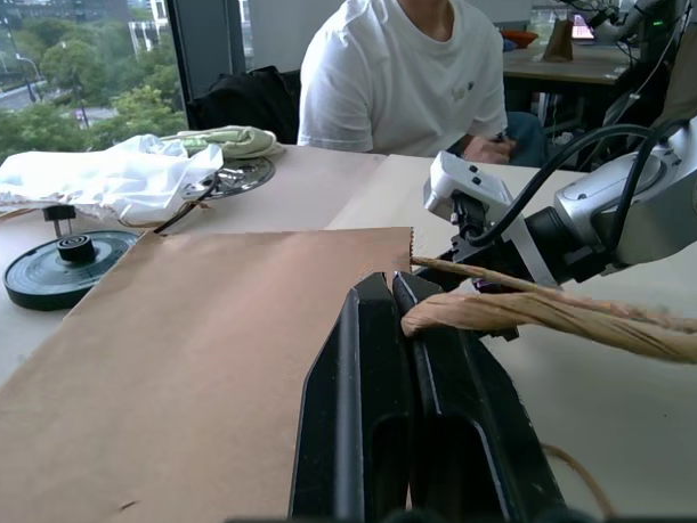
camera depth of pixel x=185, y=255: 8.4 in
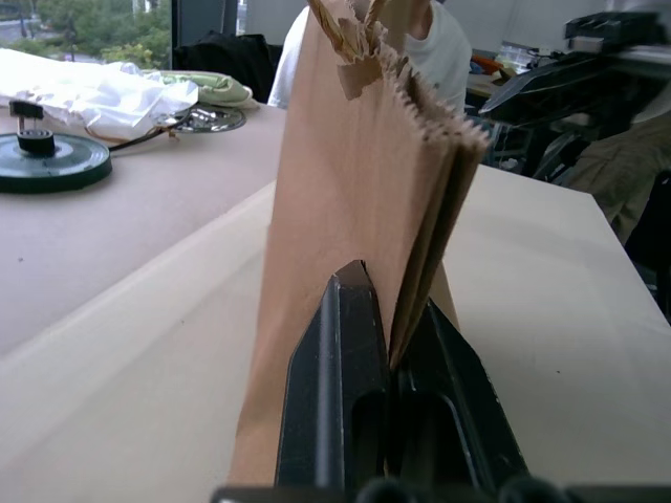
camera depth of pixel x=220, y=145: 19.6 in
